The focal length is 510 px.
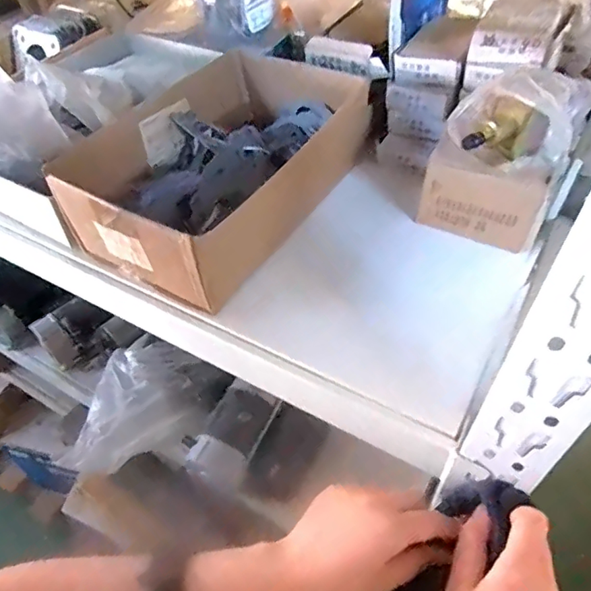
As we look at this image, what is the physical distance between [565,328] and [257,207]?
0.26 metres

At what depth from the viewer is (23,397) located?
1166 millimetres

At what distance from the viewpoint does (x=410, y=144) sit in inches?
22.53

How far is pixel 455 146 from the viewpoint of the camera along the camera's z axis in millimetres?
469

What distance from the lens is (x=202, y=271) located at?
404 millimetres

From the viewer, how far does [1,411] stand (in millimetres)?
1155

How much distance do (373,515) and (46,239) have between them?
1.370ft

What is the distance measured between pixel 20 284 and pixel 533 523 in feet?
2.55

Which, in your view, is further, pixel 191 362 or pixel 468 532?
pixel 191 362

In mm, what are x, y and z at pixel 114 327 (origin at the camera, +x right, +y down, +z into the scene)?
(-293, 52, 799)

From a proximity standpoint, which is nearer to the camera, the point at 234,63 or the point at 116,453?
the point at 234,63

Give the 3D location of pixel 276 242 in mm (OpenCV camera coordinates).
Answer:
(-20, -51, 495)

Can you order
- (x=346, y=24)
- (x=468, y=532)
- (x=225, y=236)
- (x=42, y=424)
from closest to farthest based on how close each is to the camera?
(x=468, y=532)
(x=225, y=236)
(x=346, y=24)
(x=42, y=424)

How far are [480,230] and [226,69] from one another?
1.076 ft

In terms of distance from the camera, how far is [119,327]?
79.3 cm

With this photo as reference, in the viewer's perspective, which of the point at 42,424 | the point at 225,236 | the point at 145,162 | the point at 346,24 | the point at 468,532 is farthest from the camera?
the point at 42,424

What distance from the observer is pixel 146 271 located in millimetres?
457

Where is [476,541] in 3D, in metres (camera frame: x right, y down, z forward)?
(0.119, 0.163, 0.344)

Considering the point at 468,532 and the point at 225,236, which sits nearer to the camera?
the point at 468,532

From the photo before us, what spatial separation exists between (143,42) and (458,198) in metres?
0.50

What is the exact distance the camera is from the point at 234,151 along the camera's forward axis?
52.8 cm

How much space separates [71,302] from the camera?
824 mm

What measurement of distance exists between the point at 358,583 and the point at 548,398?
17.6 centimetres
